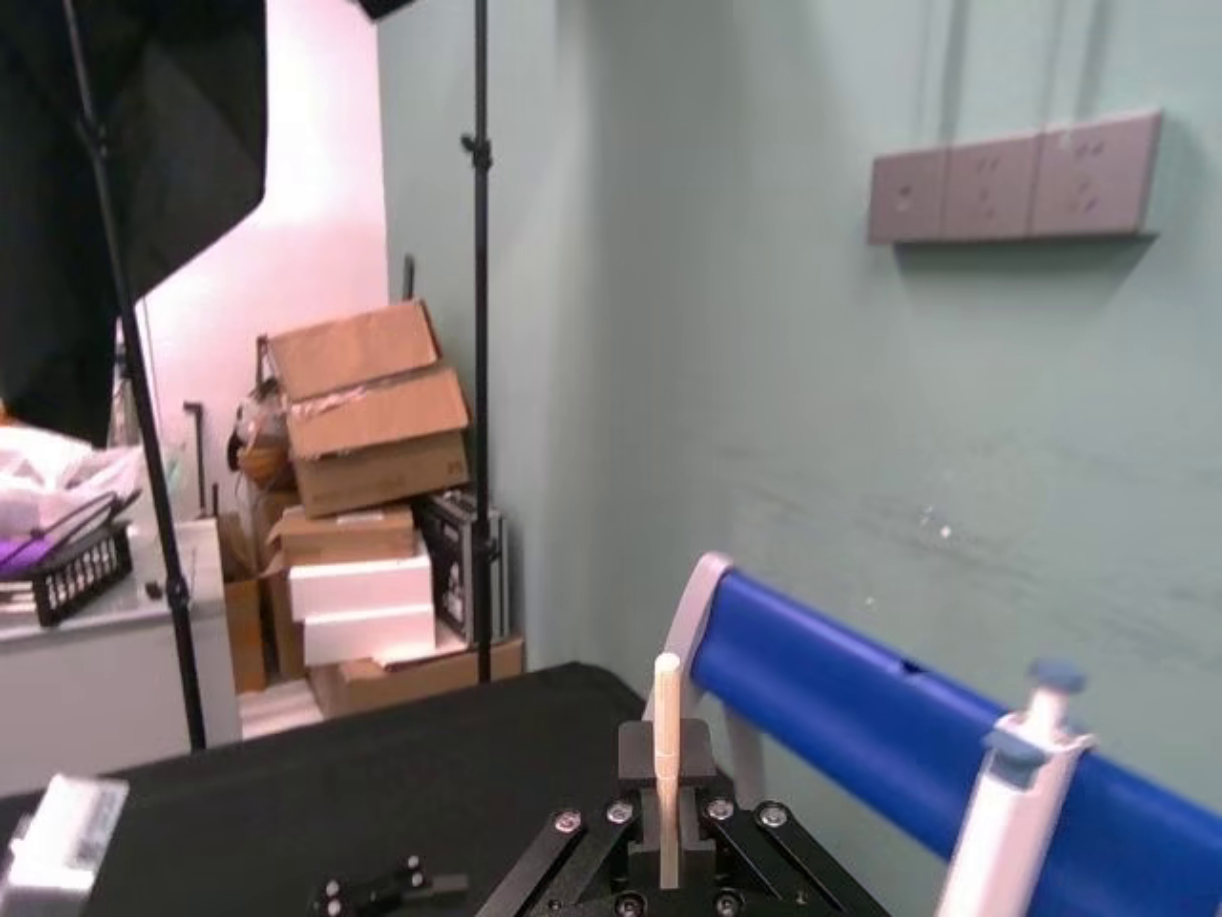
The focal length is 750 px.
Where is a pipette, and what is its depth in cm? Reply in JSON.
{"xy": [1012, 801], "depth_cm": 26.6}
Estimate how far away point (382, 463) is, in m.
1.76
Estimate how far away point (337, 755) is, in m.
0.69
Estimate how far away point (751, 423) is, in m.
1.02
